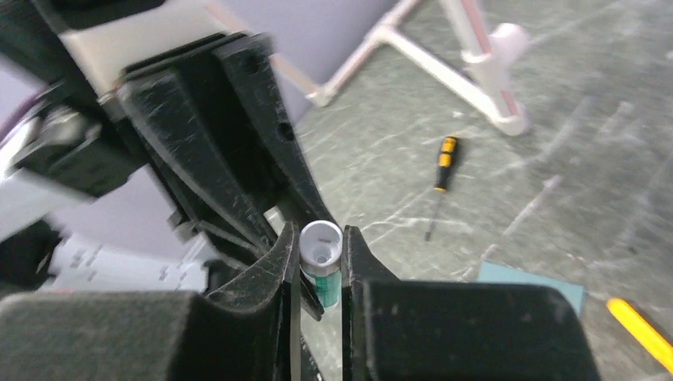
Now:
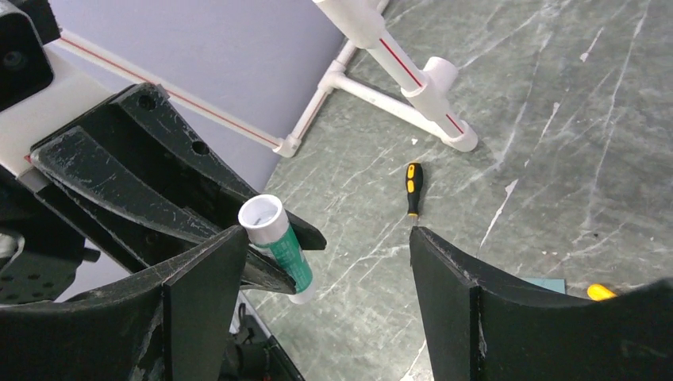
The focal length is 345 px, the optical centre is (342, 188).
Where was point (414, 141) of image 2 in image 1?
[456, 114]
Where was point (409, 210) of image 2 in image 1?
[437, 184]
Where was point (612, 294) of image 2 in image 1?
[633, 311]
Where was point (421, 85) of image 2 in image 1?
[486, 52]
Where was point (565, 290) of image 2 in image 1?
[582, 297]
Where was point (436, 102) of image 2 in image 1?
[497, 75]
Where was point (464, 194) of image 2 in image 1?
[498, 180]
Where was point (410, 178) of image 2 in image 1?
[446, 152]
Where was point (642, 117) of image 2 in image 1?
out of view
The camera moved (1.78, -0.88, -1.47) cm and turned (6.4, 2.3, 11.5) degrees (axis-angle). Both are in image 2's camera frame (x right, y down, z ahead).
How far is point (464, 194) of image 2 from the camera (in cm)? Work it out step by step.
Match in image 1: (498, 180)
Lens distortion: small
Without the rotation = (498, 180) rotated by (-6.4, -2.3, -11.5) degrees = (481, 189)
Disparity in x = 481 − 464 = 17 px
Pixels from centre = 481 − 342 = 139 px
Depth = (focal length × move right − pixels from centre × move ahead) ÷ disparity = (345 × 1.78 − 139 × (-1.47)) ÷ 17 = (614.1 − (-204.33)) ÷ 17 = 818.43 ÷ 17 = 48.1 cm
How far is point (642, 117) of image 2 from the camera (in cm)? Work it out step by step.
Match in image 1: out of view, so can't triangulate
Estimated depth ≈ 38.3 cm
